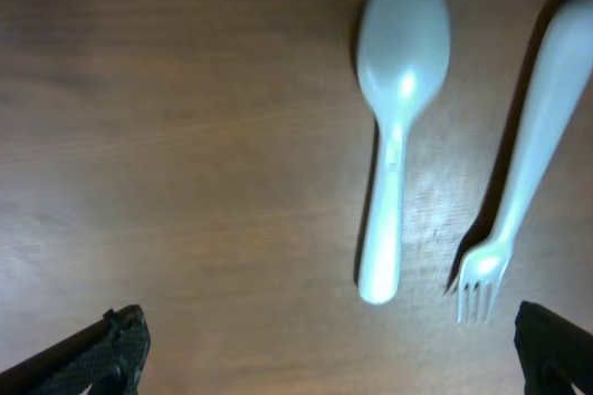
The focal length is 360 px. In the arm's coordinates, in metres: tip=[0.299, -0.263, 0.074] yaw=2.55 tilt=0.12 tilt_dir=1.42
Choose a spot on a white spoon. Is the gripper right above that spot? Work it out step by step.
White spoon: at (404, 39)
Spot straight below the gripper: (314, 174)
Gap right in the image ≈ 0.033 m
Gap up in the image ≈ 0.059 m
Image right, in the arm's axes = (cos(yaw), sin(yaw)) = (cos(2.55), sin(2.55)) = (-0.830, 0.558)
Image up, in the arm's axes = (-sin(yaw), cos(yaw)) = (-0.558, -0.830)
Move = gap right × image right + gap up × image up = 0.033 × (-0.830, 0.558) + 0.059 × (-0.558, -0.830) = (-0.060, -0.031) m
New position = tip + move = (0.299, -0.263) + (-0.060, -0.031) = (0.239, -0.294) m
Length of the move = √((-0.060)² + (-0.031)²) = 0.068 m
Lined up (within 0.02 m)? 0.068 ≥ 0.02, so no
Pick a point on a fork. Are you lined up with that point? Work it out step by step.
Fork: at (583, 20)
Spot straight below the gripper: (314, 174)
Gap right in the image ≈ 0.096 m
Gap up in the image ≈ 0.066 m
Image right, in the arm's axes = (cos(yaw), sin(yaw)) = (cos(2.55), sin(2.55)) = (-0.830, 0.558)
Image up, in the arm's axes = (-sin(yaw), cos(yaw)) = (-0.558, -0.830)
Move = gap right × image right + gap up × image up = 0.096 × (-0.830, 0.558) + 0.066 × (-0.558, -0.830) = (-0.117, -0.001) m
New position = tip + move = (0.299, -0.263) + (-0.117, -0.001) = (0.182, -0.264) m
Length of the move = √((-0.117)² + (-0.001)²) = 0.117 m
Lined up (within 0.02 m)? 0.117 ≥ 0.02, so no
